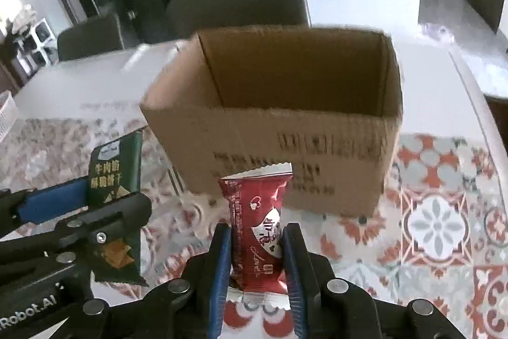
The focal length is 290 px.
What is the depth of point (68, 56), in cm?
84.0
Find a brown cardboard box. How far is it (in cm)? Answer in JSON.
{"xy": [246, 98], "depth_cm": 39.7}
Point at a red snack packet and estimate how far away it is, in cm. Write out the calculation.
Location: (254, 194)
Edges: (252, 292), (255, 169)
Size in pixels = √((255 - 252)² + (292 - 169)²) = 123 px
Real size ≈ 5.2 cm
Distance = focal length × real size / size in pixels = 290 × 5.2 / 123 = 12.3 cm
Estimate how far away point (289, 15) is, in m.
0.601
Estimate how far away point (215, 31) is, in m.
0.325
